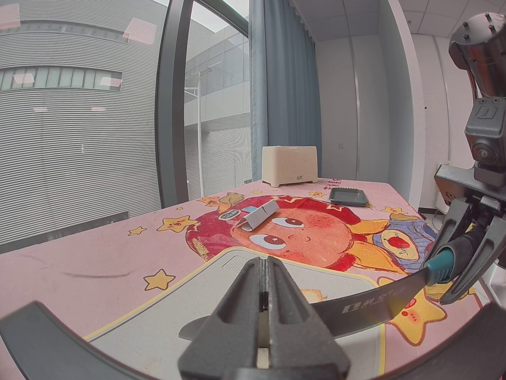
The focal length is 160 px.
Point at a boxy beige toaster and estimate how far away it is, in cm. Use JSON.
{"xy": [285, 164], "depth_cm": 64.9}
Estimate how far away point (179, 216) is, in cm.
34.7
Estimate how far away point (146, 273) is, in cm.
16.0
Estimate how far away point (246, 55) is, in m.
1.215
